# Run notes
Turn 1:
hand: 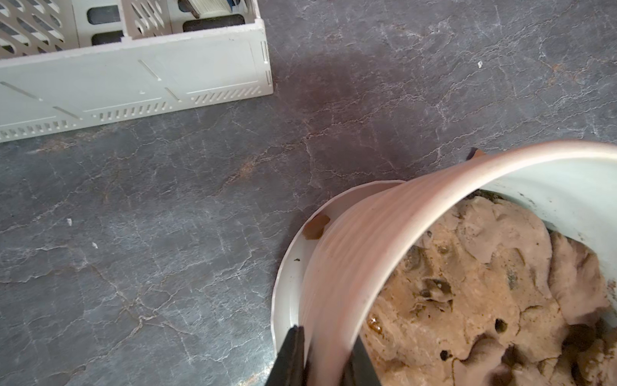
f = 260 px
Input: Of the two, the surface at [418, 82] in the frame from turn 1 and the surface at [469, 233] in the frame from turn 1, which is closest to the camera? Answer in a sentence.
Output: The surface at [469, 233] in the frame from turn 1 sits closer.
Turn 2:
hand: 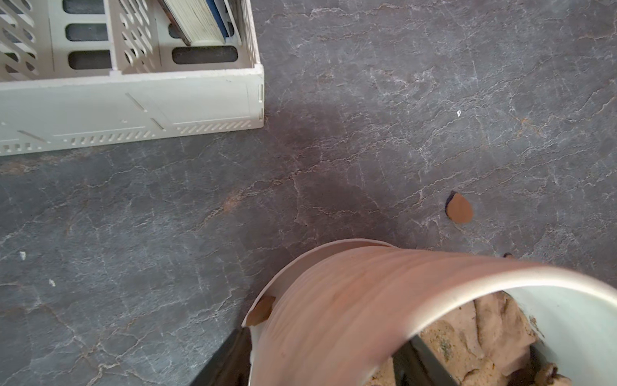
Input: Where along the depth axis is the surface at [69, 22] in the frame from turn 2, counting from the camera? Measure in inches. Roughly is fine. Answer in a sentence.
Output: It's about 9 inches away.
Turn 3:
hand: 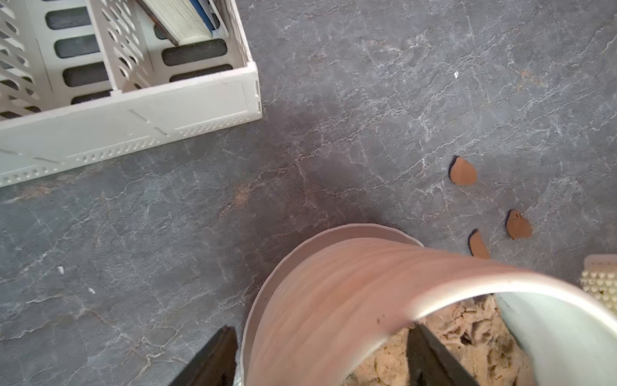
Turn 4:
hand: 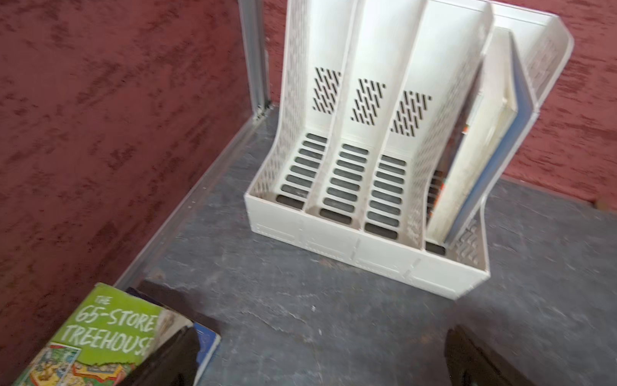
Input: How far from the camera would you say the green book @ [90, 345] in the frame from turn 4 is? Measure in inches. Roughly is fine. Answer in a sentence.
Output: That's 11 inches.
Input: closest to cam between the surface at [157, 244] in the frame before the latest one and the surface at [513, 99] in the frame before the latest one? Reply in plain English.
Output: Closer: the surface at [157, 244] in the frame before the latest one
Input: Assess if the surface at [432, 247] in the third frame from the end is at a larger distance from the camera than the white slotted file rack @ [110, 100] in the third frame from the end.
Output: Yes
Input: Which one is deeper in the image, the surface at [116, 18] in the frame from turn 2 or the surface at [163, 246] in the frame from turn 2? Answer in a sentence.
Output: The surface at [163, 246] in the frame from turn 2, it's more distant.
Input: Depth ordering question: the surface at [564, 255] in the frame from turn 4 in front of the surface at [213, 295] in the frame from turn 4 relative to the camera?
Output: No
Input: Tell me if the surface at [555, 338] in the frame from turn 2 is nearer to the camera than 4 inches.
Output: No
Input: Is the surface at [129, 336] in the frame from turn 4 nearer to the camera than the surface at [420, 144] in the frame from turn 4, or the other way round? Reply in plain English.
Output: The surface at [129, 336] in the frame from turn 4, it seems.
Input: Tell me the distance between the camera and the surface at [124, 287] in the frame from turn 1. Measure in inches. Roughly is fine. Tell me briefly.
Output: Somewhere near 9 inches.
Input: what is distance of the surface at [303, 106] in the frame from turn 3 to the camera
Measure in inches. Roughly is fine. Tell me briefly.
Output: Around 10 inches.
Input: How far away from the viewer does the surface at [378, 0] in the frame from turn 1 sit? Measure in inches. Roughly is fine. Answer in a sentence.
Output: The depth is 11 inches.
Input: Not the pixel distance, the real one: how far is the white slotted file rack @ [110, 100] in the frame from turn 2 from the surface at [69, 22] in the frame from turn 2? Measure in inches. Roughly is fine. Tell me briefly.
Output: 5 inches
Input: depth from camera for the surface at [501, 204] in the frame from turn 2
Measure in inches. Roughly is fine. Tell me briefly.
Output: Maybe 11 inches.
